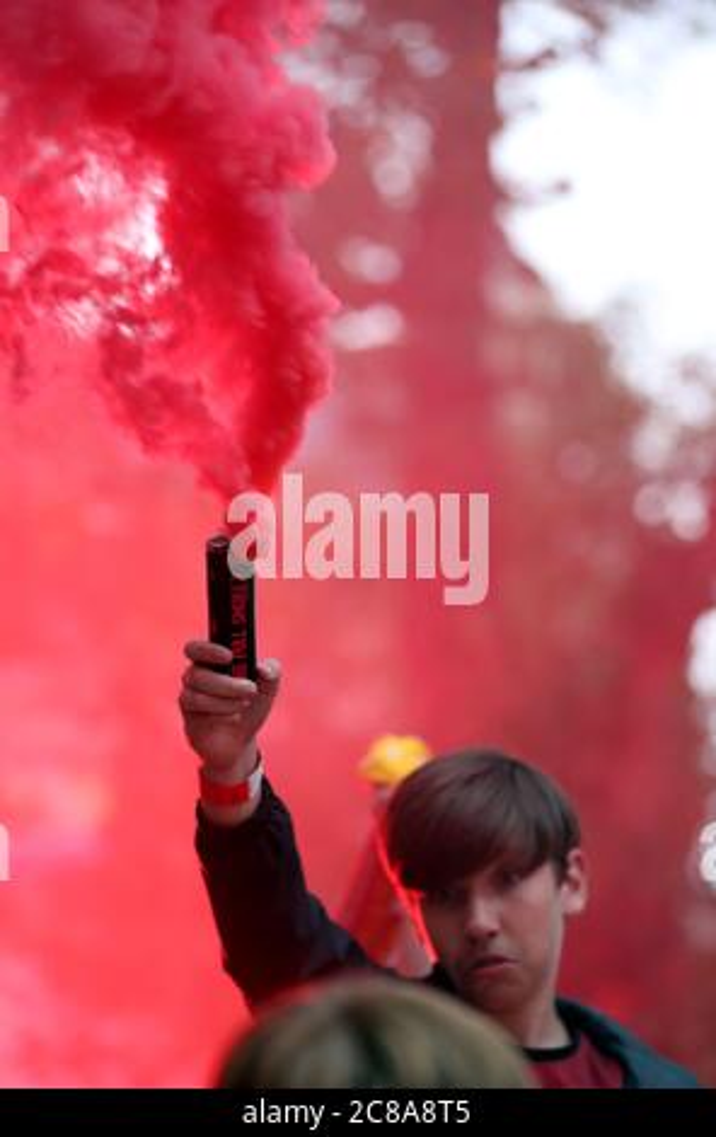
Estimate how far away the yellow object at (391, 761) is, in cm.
578.2
